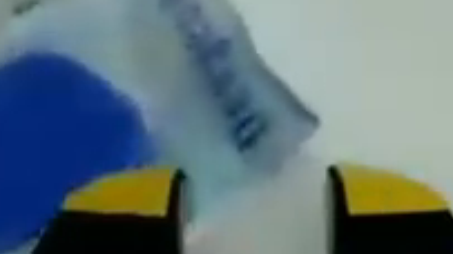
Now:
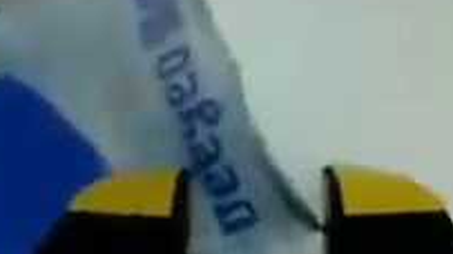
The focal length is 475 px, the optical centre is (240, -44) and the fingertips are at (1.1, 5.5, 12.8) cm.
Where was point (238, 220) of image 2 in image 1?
[252, 133]
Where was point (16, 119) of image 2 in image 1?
[60, 87]
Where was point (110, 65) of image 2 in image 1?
[137, 32]
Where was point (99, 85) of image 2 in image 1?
[128, 50]
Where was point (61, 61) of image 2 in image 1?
[94, 36]
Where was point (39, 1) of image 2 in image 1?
out of view
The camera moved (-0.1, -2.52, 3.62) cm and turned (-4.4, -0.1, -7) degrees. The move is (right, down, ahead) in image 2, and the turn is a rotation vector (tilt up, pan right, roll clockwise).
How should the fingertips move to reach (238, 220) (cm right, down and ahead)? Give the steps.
In image 1: (252, 133)
Lens distortion: too large to triangulate
Estimated depth ≈ 11.1 cm
Right of the camera ≈ 0.0 cm
Down from the camera ≈ 7.0 cm
From the fingertips = (right, down, depth) - fingertips = (0.0, 7.0, 11.1) - (1.1, 5.5, 12.8) = (-1.1, 1.5, -1.7) cm
Between the fingers? maybe
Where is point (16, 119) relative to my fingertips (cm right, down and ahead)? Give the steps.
In image 1: (60, 87)
Lens distortion: too large to triangulate
Estimated depth ≈ 13.8 cm
Right of the camera ≈ -7.4 cm
Down from the camera ≈ 5.4 cm
From the fingertips = (right, down, depth) - fingertips = (-7.4, 5.4, 13.8) - (1.1, 5.5, 12.8) = (-8.5, -0.1, 1.0) cm
Between the fingers? no
